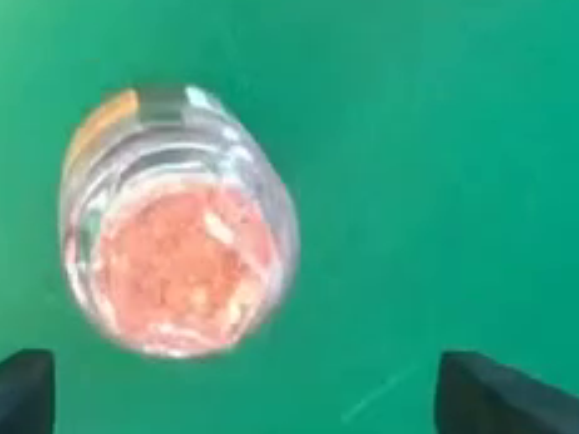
Prompt: The spot at x=101, y=81 — depth? Give it in inches. Answer in JSON.
Response: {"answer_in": 6.7}

Prompt: How far from the spot at x=211, y=302 is the spot at x=23, y=209? Give it in inches. Answer in JSON.
Response: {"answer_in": 2.7}

Prompt: What's the range from the camera to the spot at x=21, y=232? Give it in inches. Answer in JSON.
Response: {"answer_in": 7.0}

